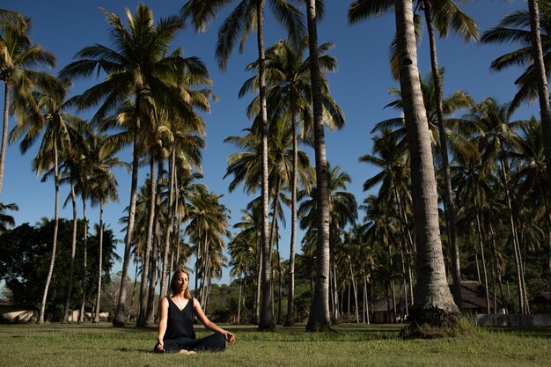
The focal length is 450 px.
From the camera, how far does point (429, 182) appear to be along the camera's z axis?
30.8ft

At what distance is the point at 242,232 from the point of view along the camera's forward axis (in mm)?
43250

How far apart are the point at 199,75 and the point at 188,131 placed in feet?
24.9

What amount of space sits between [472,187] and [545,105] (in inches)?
778

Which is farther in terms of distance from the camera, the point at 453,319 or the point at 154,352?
the point at 453,319

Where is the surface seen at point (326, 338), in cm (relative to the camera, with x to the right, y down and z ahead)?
(112, 338, 986)

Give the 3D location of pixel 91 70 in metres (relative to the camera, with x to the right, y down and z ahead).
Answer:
(-8.59, -5.27, 21.12)

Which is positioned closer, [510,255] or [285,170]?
[285,170]

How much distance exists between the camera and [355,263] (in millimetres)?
60000

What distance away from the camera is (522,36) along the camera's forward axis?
20.6m

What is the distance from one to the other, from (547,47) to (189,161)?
22.9 meters

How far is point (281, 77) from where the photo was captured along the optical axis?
23.5 metres

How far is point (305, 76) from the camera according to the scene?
23.7 metres

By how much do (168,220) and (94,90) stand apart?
8.95 m

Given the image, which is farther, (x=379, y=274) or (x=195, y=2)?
(x=379, y=274)

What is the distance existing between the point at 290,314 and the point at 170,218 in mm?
9221

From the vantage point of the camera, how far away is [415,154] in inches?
381

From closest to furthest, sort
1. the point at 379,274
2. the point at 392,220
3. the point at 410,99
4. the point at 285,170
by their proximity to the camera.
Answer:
the point at 410,99
the point at 285,170
the point at 392,220
the point at 379,274

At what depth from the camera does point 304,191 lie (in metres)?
36.6

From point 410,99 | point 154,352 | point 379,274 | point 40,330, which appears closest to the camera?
point 154,352

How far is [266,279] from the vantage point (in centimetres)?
1767

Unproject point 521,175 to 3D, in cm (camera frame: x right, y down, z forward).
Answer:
(1721, -55, 3158)

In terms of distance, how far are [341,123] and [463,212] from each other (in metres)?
27.3
